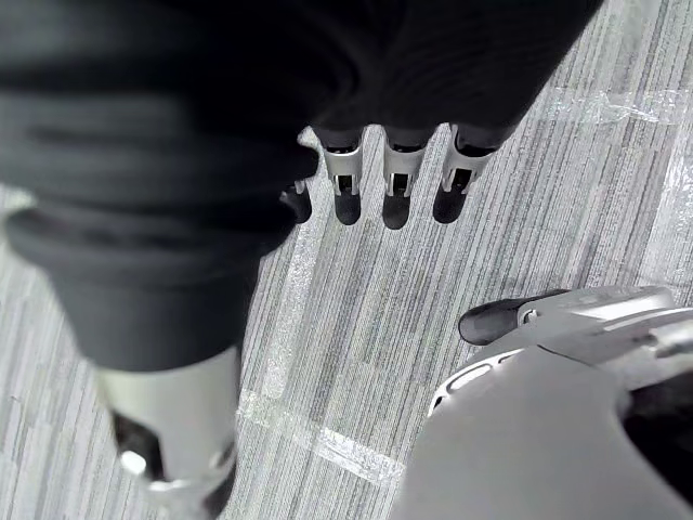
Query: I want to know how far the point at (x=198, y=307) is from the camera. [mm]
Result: ~61 millimetres
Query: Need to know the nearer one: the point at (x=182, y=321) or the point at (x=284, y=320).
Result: the point at (x=182, y=321)
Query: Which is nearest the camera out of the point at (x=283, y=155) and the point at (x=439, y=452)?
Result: the point at (x=283, y=155)
